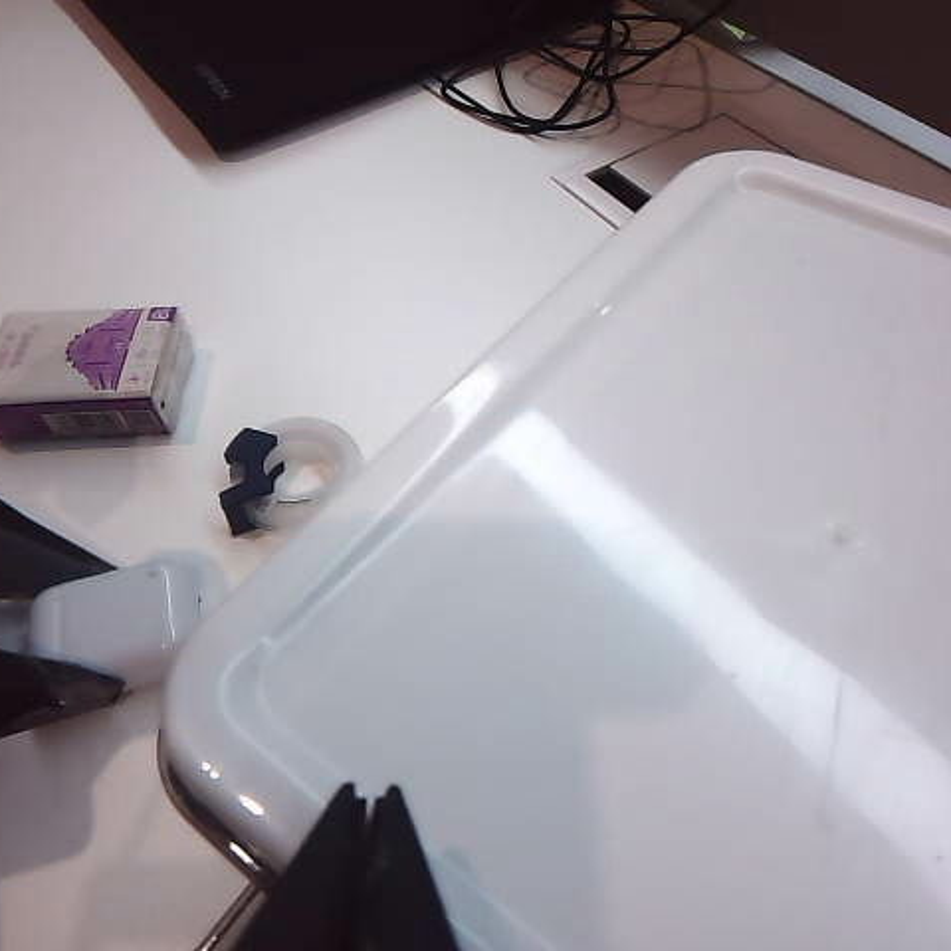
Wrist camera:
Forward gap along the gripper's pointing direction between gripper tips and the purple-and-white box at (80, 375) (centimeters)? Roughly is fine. The purple-and-white box at (80, 375): 26 cm.
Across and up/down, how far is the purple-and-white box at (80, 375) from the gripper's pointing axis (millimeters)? It's 145 mm to the left and 72 mm down.
